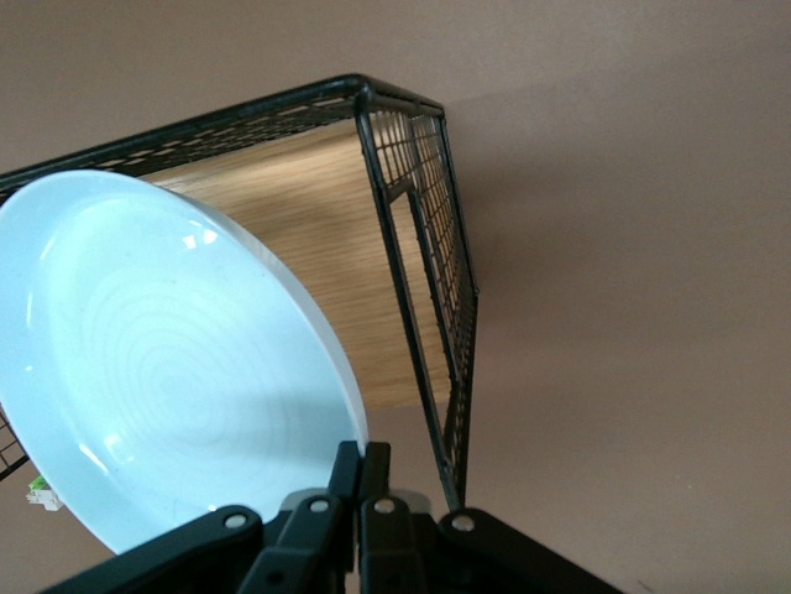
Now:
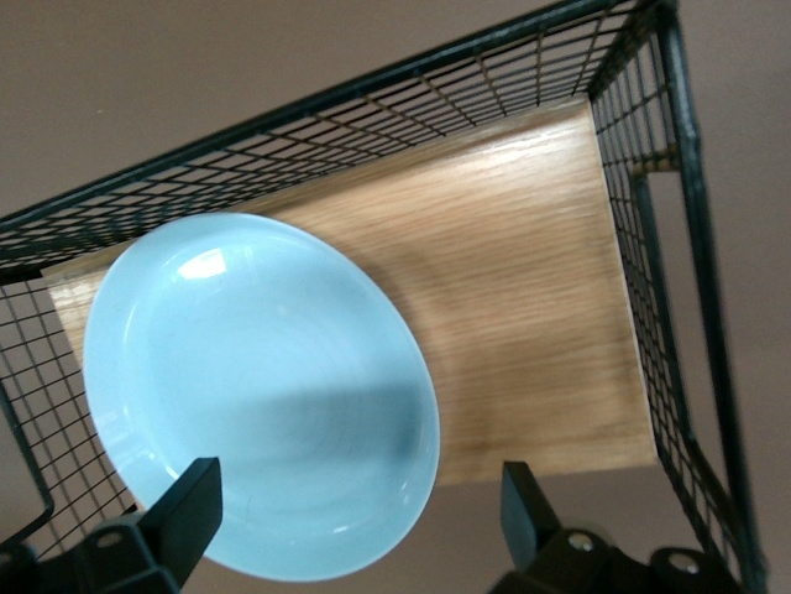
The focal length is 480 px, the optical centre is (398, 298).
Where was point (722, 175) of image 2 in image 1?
[570, 156]
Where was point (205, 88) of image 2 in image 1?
[107, 46]
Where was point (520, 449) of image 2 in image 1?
[362, 388]
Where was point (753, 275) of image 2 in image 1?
[592, 243]
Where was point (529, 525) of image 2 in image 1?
on the gripper
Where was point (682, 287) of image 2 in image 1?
[537, 252]
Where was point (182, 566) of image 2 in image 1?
on the gripper
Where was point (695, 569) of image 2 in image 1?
on the gripper
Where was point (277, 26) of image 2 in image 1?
out of view
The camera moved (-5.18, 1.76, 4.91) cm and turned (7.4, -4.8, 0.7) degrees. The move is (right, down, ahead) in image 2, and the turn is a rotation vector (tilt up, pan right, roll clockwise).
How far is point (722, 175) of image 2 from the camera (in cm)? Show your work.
Same point in image 1: (570, 156)
Lens distortion: small
With the camera's turn undone = (570, 156) rotated by (-7.4, 4.8, -0.7) degrees = (610, 215)
Shift in x = 610 - 722 = -112 px
Pixels from centre = 610 - 398 = 212 px
Depth = (focal length * move right - pixels from centre * move ahead) / shift = (480 * (-5.18) - 212 * 4.91) / (-112) = (-2486.4 - 1040.92) / (-112) = -3527.32 / (-112) = 31.5 cm
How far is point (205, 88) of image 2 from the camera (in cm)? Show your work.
Same point in image 1: (107, 46)
Lens distortion: small
With the camera's turn undone = (107, 46) rotated by (-7.4, 4.8, -0.7) degrees = (171, 132)
Shift in y = 132 - 88 = 44 px
Pixels from centre = 132 - 298 = -166 px
Depth = (focal length * move down - pixels from centre * move ahead) / shift = (480 * 1.76 - (-166) * 4.91) / 44 = (844.8 - (-815.06)) / 44 = 1659.86 / 44 = 37.7 cm
